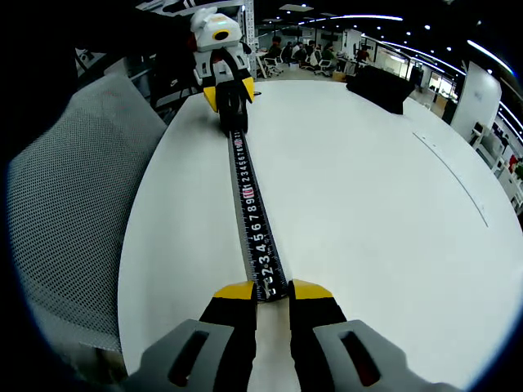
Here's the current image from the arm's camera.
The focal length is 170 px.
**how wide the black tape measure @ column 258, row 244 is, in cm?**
Approx. 2.3 cm.

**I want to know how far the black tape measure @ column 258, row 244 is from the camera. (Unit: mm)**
Approx. 133 mm.

